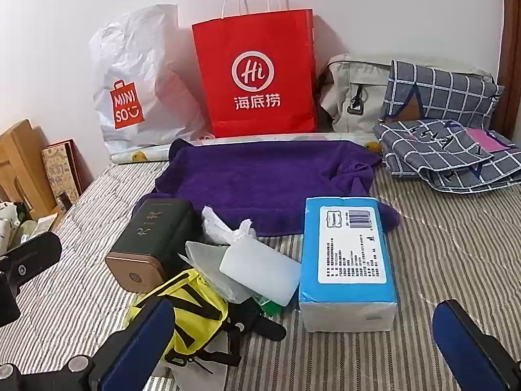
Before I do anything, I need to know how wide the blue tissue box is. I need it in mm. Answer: 87
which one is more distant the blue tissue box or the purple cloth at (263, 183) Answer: purple cloth
